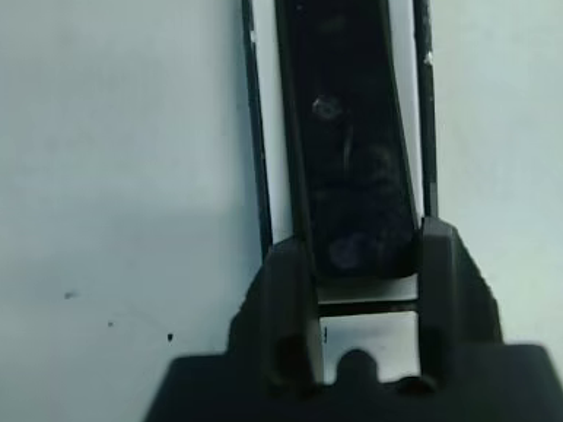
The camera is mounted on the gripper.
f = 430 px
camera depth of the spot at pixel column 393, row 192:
10.9 centimeters
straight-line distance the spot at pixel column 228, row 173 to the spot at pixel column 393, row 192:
5.6 centimeters
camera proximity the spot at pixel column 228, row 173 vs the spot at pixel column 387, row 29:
the spot at pixel column 387, row 29
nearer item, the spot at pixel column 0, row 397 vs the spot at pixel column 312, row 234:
the spot at pixel column 312, row 234
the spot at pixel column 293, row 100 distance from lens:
11.6 centimeters
